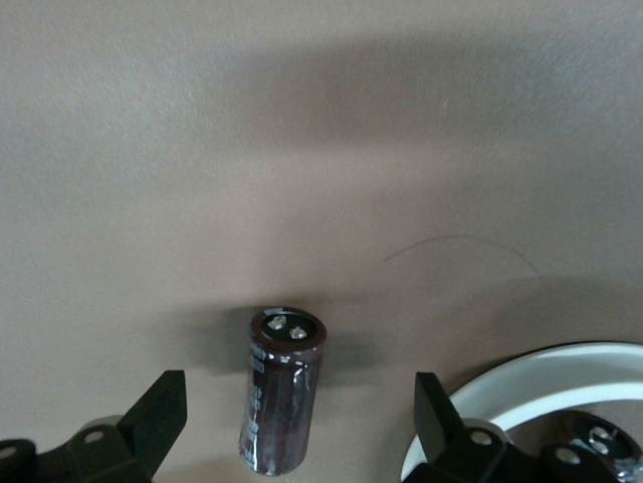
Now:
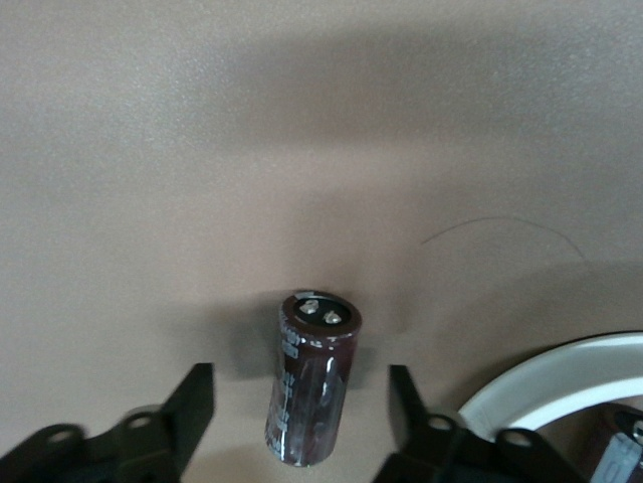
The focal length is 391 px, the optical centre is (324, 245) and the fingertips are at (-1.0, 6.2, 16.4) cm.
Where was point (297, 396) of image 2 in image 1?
[266, 408]
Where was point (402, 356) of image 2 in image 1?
[370, 366]
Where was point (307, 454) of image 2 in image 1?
[278, 463]
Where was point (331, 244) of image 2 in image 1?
[298, 261]
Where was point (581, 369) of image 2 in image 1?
[539, 379]
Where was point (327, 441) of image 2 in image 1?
[297, 451]
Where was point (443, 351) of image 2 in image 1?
[409, 362]
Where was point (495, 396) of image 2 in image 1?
[460, 405]
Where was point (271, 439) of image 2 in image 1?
[243, 449]
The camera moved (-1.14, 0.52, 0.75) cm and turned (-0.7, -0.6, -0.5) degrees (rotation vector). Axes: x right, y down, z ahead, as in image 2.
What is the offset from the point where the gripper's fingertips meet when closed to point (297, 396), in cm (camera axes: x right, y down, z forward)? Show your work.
In image 1: (266, 408)
Lens distortion: small
With the camera's turn undone = (266, 408) rotated by (0.7, 0.6, 0.5) degrees = (269, 402)
Disparity in x = 269 - 297 = -28 px
Pixels from centre = 269 - 324 = -55 px
Depth = (focal length × move right - pixels from centre × move ahead) / disparity = (391 × (-1.14) - (-55) × 0.75) / (-28) = (-445.74 - (-41.25)) / (-28) = -404.49 / (-28) = 14.4 cm
Right of the camera = (x - centre x) × depth / focal length = (297 - 324) × 14.4 / 391 = -1.0 cm
Down from the camera = (y - centre y) × depth / focal length = (396 - 245) × 14.4 / 391 = 5.6 cm
Offset = (right, down, depth) - fingertips = (-1.0, 5.6, 14.4) - (-1.0, 6.2, 16.4) = (0.0, -0.6, -2.0) cm
Would closing now pinch that exact spot? yes
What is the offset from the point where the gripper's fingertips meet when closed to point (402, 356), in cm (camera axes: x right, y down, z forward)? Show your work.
In image 1: (370, 366)
Lens distortion: small
With the camera's turn undone = (370, 366) rotated by (0.7, 0.6, 0.5) degrees = (373, 361)
Disparity in x = 373 - 402 = -29 px
Pixels from centre = 373 - 324 = 49 px
Depth = (focal length × move right - pixels from centre × move ahead) / disparity = (391 × (-1.14) - 49 × 0.75) / (-29) = (-445.74 - 36.75) / (-29) = -482.49 / (-29) = 16.6 cm
Right of the camera = (x - centre x) × depth / focal length = (402 - 324) × 16.6 / 391 = 3.3 cm
Down from the camera = (y - centre y) × depth / focal length = (356 - 245) × 16.6 / 391 = 4.7 cm
Offset = (right, down, depth) - fingertips = (3.3, 4.7, 16.6) - (-1.0, 6.2, 16.4) = (4.3, -1.5, 0.2) cm
Would closing now pinch that exact spot? maybe
